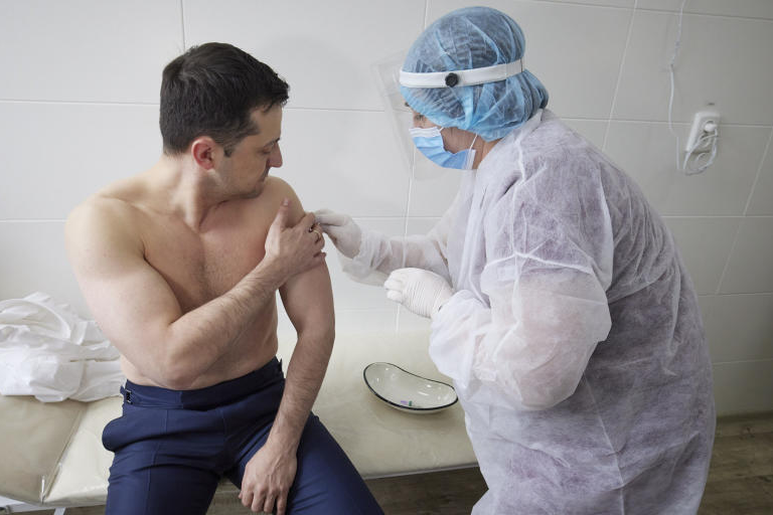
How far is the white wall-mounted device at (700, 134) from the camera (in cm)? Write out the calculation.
Endpoints: (710, 109), (698, 153)
True span ≈ 17.3 cm
Span in pixels = √((710 − 698)² + (153 − 109)²) = 46 px
Focal length ≈ 490 px
Distance from the camera = focal length × true span / span in pixels = 490 × 17.3 / 46 = 184.3 cm
